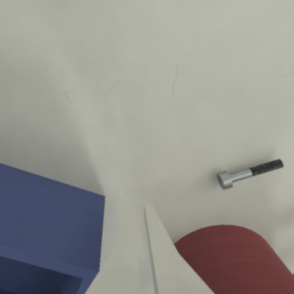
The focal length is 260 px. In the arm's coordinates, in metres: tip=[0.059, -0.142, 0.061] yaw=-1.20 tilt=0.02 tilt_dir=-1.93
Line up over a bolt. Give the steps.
Bolt: pixel (246, 173)
Spot straight below the gripper: (135, 181)
Gap right in the image ≈ 0.067 m
Gap up in the image ≈ 0.010 m
Image right, in the arm's axes = (cos(yaw), sin(yaw)) = (cos(-1.20), sin(-1.20)) = (0.362, -0.932)
Image up, in the arm's axes = (-sin(yaw), cos(yaw)) = (0.932, 0.362)
Move = gap right × image right + gap up × image up = 0.067 × (0.362, -0.932) + 0.010 × (0.932, 0.362) = (0.034, -0.059) m
New position = tip + move = (0.059, -0.142) + (0.034, -0.059) = (0.093, -0.201) m
Length of the move = √(0.034² + (-0.059)²) = 0.068 m
Lined up to begin with (within 0.02 m)? 0.068 ≥ 0.02, so no
